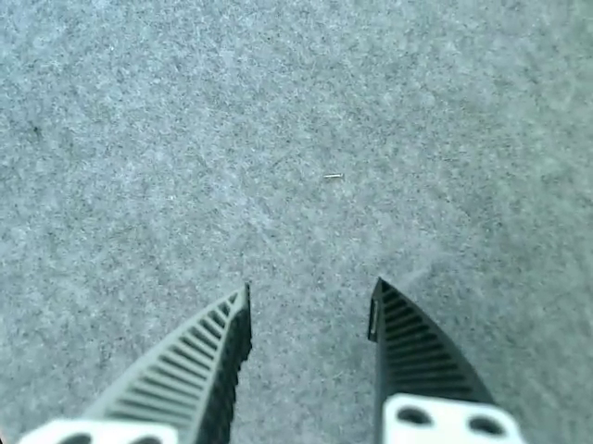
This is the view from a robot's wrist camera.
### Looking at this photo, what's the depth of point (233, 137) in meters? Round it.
0.22

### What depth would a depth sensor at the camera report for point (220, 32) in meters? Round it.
0.23

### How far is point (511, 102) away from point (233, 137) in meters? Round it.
0.15

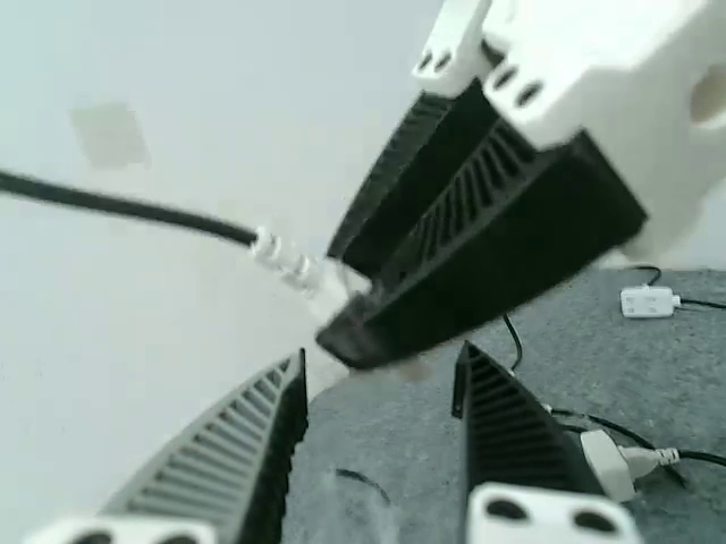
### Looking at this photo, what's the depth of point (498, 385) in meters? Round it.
0.11

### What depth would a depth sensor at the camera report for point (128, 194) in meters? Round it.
0.50

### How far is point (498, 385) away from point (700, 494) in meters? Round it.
0.34

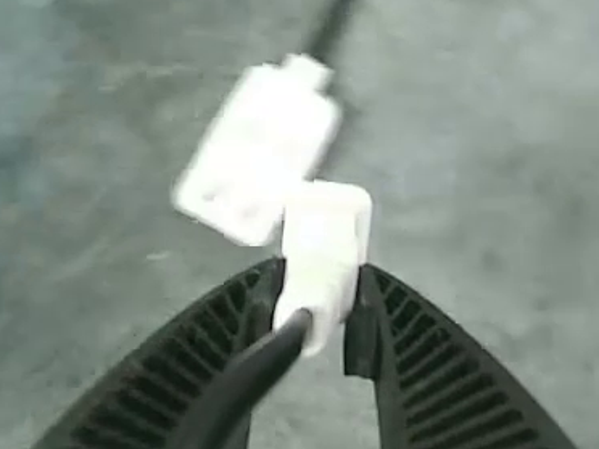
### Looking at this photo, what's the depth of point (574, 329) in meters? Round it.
0.24

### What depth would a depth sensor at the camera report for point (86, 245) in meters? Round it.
0.24

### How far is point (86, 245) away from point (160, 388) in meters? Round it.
0.15

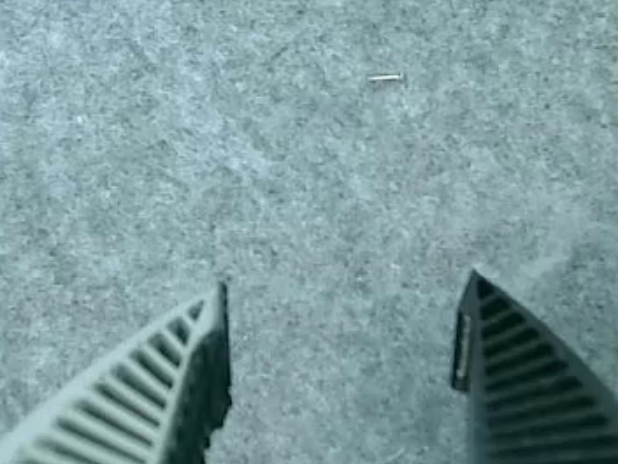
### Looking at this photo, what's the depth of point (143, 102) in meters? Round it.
0.21

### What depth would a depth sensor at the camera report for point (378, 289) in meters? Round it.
0.21

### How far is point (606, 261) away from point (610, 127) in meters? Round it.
0.04

